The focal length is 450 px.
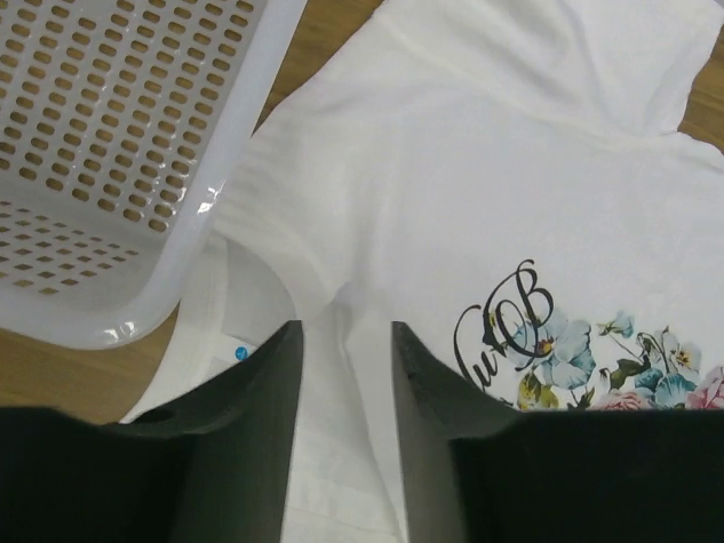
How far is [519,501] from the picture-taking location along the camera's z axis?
38 mm

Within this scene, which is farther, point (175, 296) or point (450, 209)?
point (450, 209)

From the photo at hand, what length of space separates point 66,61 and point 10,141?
0.187 feet

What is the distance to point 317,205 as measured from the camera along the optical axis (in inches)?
11.11

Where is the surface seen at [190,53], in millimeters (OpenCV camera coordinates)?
(-104, -132, 270)

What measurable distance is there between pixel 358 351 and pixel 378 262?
59mm

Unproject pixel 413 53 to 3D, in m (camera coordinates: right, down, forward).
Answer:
(0.033, -0.139, 0.284)

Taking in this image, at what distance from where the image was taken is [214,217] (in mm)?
178

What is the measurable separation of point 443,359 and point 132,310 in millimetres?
191

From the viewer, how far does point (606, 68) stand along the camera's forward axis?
0.974 ft

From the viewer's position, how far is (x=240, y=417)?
76 mm

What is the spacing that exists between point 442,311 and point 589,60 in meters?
0.194

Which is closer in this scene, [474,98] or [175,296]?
[175,296]

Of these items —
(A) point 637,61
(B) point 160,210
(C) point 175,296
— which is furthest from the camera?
(A) point 637,61

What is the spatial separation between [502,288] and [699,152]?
16.8 centimetres

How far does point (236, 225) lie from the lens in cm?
27.8

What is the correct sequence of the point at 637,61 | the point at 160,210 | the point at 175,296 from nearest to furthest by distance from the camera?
1. the point at 175,296
2. the point at 160,210
3. the point at 637,61

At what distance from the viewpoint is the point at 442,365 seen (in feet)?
0.337

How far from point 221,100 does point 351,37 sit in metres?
0.090

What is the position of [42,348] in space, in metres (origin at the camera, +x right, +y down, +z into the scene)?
(-0.196, 0.047, 0.273)

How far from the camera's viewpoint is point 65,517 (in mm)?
38

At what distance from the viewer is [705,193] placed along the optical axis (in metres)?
0.305

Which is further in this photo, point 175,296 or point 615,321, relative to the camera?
point 615,321
